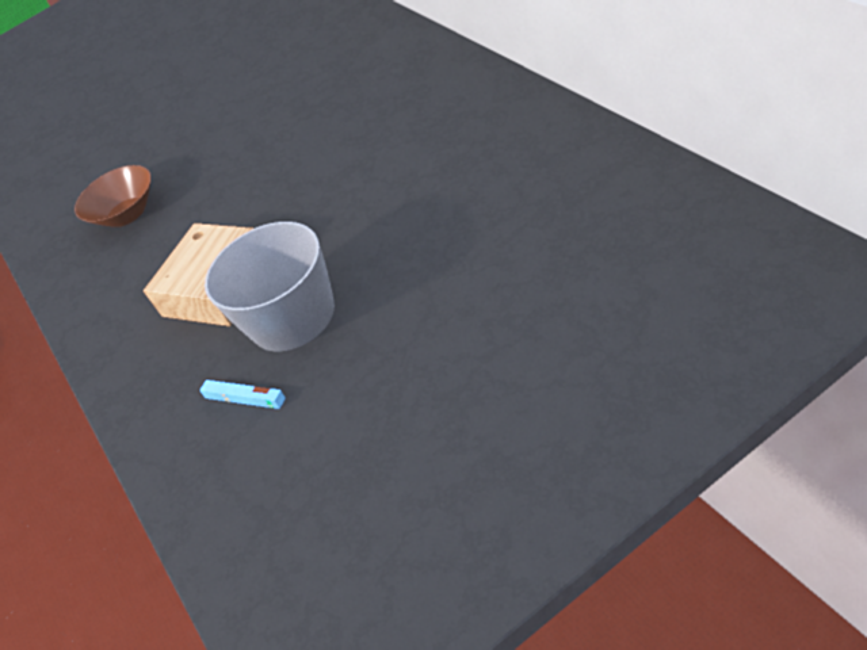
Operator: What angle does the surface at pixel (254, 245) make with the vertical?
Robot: roughly 8°
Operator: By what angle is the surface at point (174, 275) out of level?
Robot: roughly 0°
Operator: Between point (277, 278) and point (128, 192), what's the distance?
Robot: roughly 40.0 cm
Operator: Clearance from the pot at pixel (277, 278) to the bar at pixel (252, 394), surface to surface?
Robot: roughly 5.8 cm
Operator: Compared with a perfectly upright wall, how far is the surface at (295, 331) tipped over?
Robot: roughly 12°
